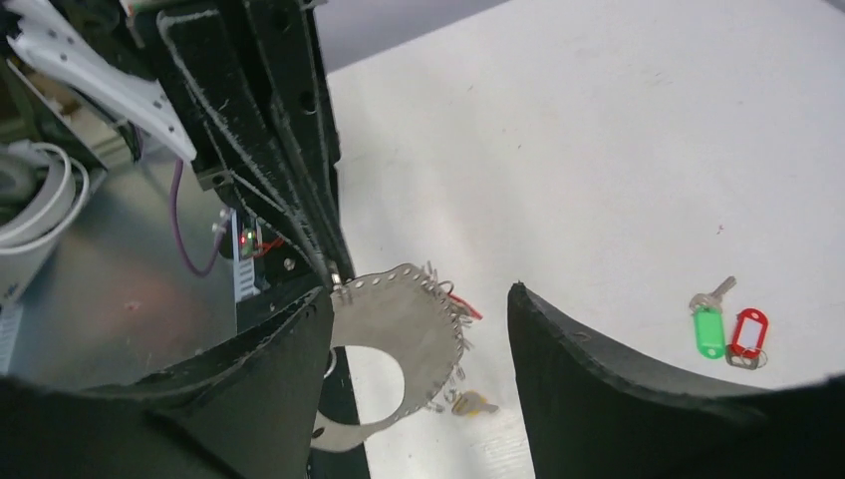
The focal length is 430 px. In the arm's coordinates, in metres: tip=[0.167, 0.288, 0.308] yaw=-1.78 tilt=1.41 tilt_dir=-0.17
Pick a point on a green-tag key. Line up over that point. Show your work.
Green-tag key: pixel (705, 304)
Where the gripper would land: (496, 418)
Gap right in the picture ≈ 0.203 m
Gap up in the picture ≈ 0.091 m
Picture right, in the arm's axes = (cos(yaw), sin(yaw)) = (cos(-1.78), sin(-1.78)) = (-0.208, -0.978)
Picture up, in the arm's axes = (-sin(yaw), cos(yaw)) = (0.978, -0.208)
Move = gap right × picture right + gap up × picture up = 0.203 × (-0.208, -0.978) + 0.091 × (0.978, -0.208) = (0.047, -0.217) m
New position = tip + move = (0.167, 0.288) + (0.047, -0.217) = (0.214, 0.071) m
Length of the move = √(0.047² + (-0.217)²) = 0.222 m
Lined up before moving (within 0.02 m)? 0.222 ≥ 0.02, so no
